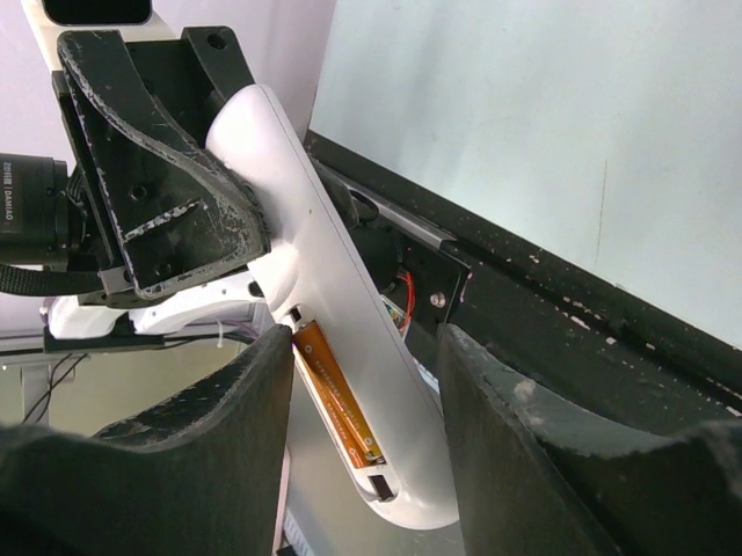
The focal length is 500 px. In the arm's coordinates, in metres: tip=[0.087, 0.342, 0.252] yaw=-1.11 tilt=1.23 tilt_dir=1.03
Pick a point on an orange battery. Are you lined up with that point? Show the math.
Orange battery: pixel (332, 387)
Going straight down, the gripper lands at: (366, 337)
Gap right in the image ≈ -0.003 m
Gap up in the image ≈ -0.014 m
Image right, in the arm's axes = (cos(yaw), sin(yaw)) = (cos(-1.11), sin(-1.11)) = (0.445, -0.896)
Image up, in the arm's axes = (-sin(yaw), cos(yaw)) = (0.896, 0.445)
Move = gap right * image right + gap up * image up = -0.003 * (0.445, -0.896) + (-0.014) * (0.896, 0.445) = (-0.014, -0.004) m
Goal = tip + move = (0.087, 0.342) + (-0.014, -0.004) = (0.073, 0.338) m
Length of the move = sqrt((-0.014)^2 + (-0.004)^2) = 0.015 m
Lined up (within 0.02 m)? 0.015 < 0.02, so yes
